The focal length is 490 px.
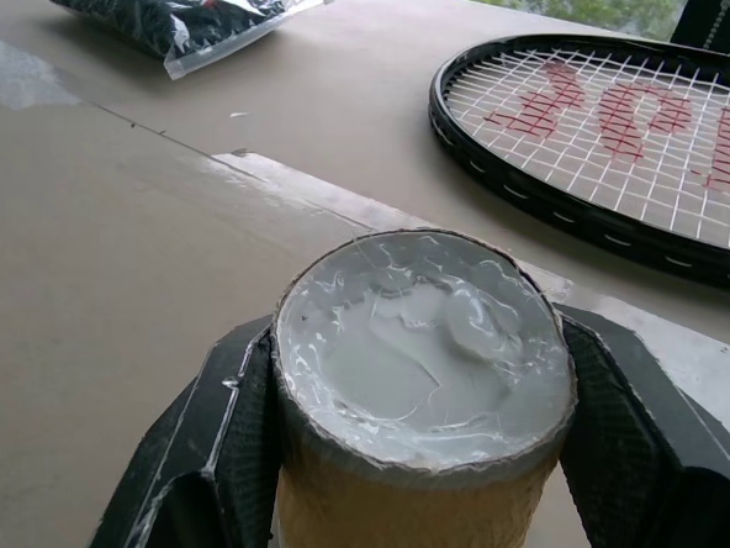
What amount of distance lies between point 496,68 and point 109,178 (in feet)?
0.885

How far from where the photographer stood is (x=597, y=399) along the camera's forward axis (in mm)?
74

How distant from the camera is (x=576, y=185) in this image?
0.247m

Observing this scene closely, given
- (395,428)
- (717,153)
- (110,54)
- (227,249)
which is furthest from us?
(110,54)

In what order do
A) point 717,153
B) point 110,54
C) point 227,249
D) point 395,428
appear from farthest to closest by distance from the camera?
point 110,54 > point 717,153 > point 227,249 > point 395,428

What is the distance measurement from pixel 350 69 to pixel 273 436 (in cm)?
33.2

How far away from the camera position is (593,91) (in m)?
0.326

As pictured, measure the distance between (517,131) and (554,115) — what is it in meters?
0.036

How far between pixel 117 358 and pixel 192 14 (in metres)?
0.285

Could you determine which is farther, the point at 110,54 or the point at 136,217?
the point at 110,54

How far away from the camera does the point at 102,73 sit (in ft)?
1.136

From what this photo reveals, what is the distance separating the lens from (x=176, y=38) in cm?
33.1

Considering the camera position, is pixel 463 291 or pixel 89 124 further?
pixel 89 124

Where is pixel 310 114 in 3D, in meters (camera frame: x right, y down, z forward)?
(-0.034, -0.100, 0.304)

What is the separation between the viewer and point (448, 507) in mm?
70

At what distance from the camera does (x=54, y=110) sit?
30.0 centimetres

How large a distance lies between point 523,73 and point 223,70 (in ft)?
0.715

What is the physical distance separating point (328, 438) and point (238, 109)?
281 mm

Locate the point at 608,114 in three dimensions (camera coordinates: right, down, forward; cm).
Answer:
(15.4, -10.1, 30.5)

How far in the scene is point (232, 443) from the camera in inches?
2.53

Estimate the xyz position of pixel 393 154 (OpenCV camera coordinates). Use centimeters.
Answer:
(1.6, -6.5, 26.7)

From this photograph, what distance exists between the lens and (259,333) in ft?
0.286

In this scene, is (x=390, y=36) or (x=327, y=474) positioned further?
(x=390, y=36)
